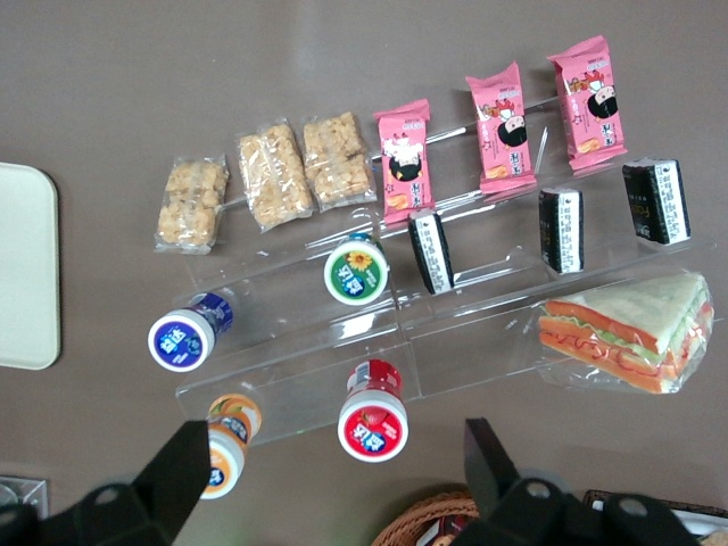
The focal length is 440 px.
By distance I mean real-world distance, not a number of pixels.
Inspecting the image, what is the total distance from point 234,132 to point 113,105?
148 millimetres

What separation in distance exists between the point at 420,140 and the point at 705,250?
0.377 meters

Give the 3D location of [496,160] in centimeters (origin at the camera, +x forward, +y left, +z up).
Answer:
(45.2, -13.2, 11.7)

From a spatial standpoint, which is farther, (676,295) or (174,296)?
(174,296)

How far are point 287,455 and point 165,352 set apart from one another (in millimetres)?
287

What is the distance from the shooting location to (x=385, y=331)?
561mm

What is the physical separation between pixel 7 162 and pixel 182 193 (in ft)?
0.783

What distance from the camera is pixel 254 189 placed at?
0.498m

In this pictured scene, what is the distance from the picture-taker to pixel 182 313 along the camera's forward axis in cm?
39.2

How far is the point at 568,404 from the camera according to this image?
57.7cm

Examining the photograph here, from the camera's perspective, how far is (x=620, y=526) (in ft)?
0.279

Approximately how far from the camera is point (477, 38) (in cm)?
48.8

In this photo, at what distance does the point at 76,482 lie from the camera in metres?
0.623

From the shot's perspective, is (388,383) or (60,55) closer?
(388,383)

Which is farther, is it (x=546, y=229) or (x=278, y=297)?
(x=278, y=297)

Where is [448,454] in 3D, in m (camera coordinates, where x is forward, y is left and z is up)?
(0.597, -0.109, -0.248)

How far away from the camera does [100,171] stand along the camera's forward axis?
20.91 inches
